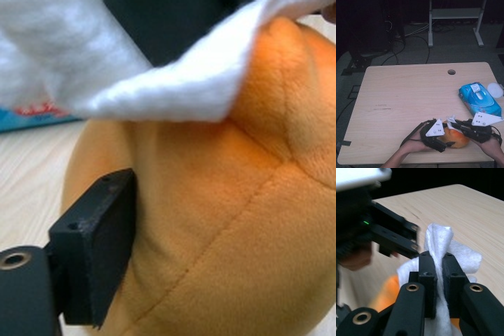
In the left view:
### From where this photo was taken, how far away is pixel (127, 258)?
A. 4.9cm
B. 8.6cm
B.

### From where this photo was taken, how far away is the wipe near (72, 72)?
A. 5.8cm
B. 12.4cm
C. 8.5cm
A.

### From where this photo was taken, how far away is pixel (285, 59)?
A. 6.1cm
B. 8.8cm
A.

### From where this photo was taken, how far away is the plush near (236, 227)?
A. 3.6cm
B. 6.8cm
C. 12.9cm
B.

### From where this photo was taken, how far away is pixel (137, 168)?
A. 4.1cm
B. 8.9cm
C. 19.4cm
B.

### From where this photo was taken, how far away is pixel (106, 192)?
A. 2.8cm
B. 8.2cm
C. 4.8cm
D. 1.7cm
B.

